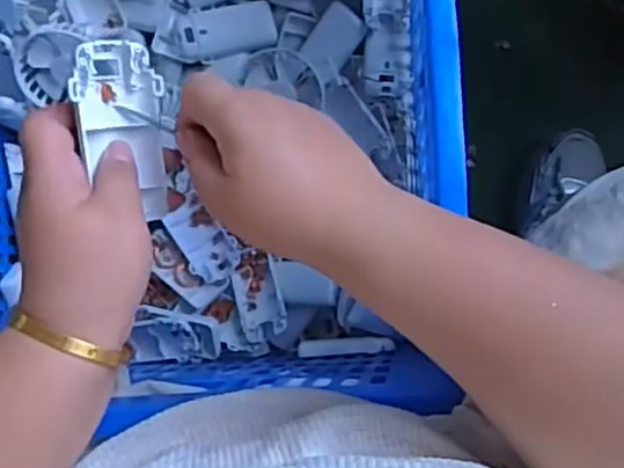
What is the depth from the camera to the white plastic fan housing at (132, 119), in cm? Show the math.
Edges: (138, 40), (147, 222)
Real size parallel to the image plane ≈ 9.7 cm
Size in pixels = √((147 - 138)² + (222 - 40)²) = 182 px
Focal length ≈ 740 px
Depth = focal length · real size / size in pixels = 740 · 9.7 / 182 = 39.4 cm
